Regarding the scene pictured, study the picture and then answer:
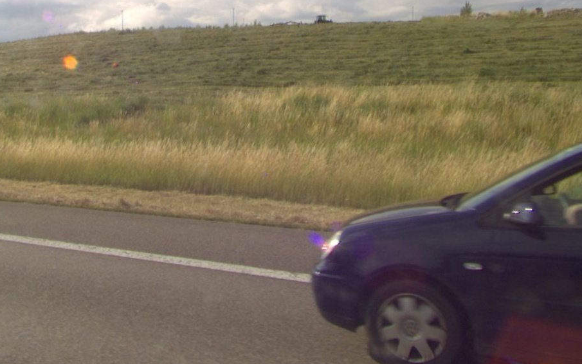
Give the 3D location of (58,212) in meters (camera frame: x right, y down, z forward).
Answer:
(-3.88, 0.52, 10.19)

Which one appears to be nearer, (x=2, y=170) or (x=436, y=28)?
(x=2, y=170)

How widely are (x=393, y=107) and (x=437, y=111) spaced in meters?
1.74

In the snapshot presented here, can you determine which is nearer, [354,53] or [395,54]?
[395,54]

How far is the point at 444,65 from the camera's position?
4280 centimetres

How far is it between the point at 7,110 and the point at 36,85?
16363 mm

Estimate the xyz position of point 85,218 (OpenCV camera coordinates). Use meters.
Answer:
(-3.21, 0.58, 9.62)

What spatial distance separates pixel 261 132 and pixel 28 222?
14473 mm

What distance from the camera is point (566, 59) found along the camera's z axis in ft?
134

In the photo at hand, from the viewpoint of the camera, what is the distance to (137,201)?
1103 centimetres

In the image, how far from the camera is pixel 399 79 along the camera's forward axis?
39.4 metres

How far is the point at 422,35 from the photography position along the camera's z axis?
205 feet

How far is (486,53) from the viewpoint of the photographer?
46881mm

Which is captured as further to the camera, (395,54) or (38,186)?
(395,54)

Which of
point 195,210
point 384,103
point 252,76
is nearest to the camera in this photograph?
point 195,210

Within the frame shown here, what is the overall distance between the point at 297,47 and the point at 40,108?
98.2 feet

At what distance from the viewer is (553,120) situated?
25.1 m

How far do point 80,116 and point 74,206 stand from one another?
22555 millimetres

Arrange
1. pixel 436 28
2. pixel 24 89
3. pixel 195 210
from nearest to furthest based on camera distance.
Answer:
pixel 195 210
pixel 24 89
pixel 436 28

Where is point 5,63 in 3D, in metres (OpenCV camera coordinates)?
(-34.60, -13.66, 71.61)

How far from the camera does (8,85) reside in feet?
167

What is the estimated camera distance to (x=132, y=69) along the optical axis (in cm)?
5254

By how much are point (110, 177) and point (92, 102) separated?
21.5m
